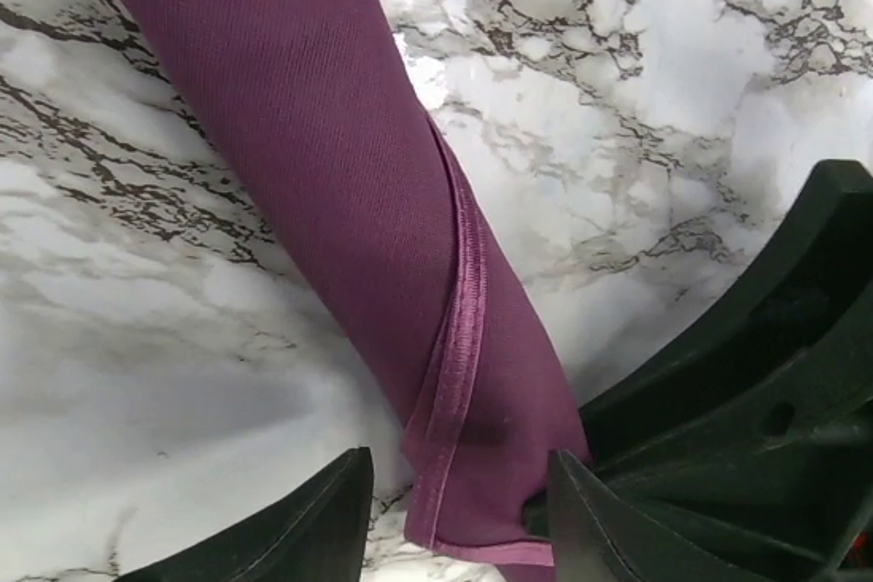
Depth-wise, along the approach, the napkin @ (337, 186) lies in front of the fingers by twenty-nine millimetres.
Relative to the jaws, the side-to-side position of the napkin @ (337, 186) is twenty-three millimetres to the left.
